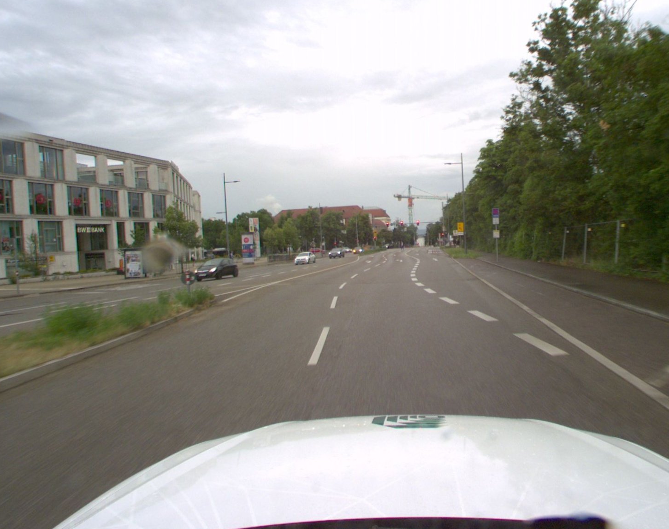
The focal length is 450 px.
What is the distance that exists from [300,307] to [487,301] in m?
5.00

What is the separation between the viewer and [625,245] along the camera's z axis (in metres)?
15.7

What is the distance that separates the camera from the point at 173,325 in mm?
10256

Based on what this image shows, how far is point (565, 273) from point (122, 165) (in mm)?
69900

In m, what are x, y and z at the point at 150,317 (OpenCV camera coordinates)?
(-3.69, 1.07, 10.07)

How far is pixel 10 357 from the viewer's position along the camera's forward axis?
23.1 ft

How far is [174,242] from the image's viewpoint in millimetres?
43731

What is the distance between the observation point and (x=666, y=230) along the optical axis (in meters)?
11.9

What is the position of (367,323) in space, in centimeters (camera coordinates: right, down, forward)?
(75, 119, 920)

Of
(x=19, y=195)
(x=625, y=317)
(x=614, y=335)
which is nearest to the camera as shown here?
(x=614, y=335)

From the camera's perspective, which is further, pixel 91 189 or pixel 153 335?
pixel 91 189

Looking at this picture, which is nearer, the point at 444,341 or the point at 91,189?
the point at 444,341

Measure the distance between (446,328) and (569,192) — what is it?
15176mm

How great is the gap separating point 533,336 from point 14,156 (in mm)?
56806

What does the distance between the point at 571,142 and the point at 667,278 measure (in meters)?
9.40

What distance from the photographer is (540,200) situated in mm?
22608

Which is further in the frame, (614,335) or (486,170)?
(486,170)

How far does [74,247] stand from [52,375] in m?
55.3

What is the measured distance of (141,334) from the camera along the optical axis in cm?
925

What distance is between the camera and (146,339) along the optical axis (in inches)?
349

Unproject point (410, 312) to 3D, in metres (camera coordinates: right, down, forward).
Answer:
(1.83, 1.09, 10.27)

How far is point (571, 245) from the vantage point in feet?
75.0

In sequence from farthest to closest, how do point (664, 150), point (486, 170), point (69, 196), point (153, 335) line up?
point (69, 196) → point (486, 170) → point (664, 150) → point (153, 335)
